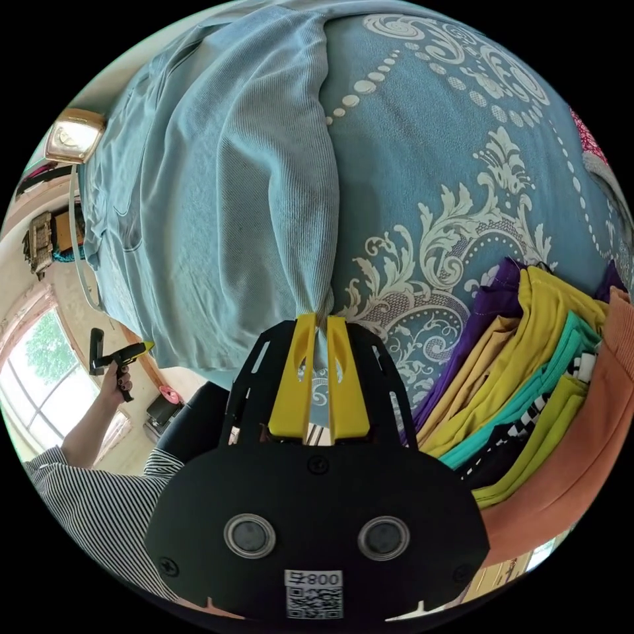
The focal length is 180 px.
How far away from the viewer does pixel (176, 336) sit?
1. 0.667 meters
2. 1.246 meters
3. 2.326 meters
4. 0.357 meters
4. 0.357 meters
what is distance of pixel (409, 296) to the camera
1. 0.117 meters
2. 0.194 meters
2. 0.194 meters
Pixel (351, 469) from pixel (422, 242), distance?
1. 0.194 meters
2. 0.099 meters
1. 0.194 meters
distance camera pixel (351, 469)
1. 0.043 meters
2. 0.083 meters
1. 0.043 meters
